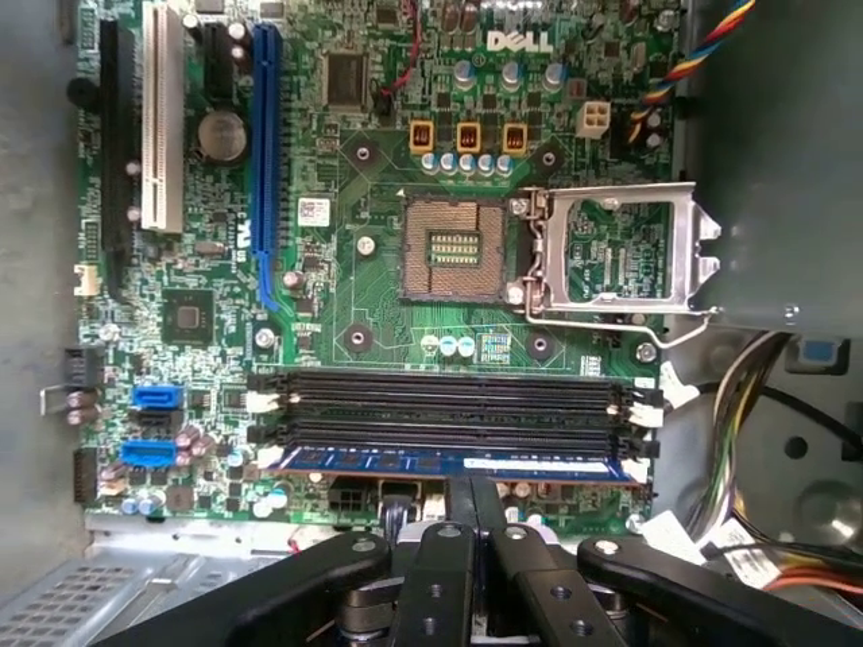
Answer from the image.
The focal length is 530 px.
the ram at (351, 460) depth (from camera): 8.1 inches
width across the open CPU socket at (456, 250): 1.6 inches
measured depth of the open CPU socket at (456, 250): 8.6 inches
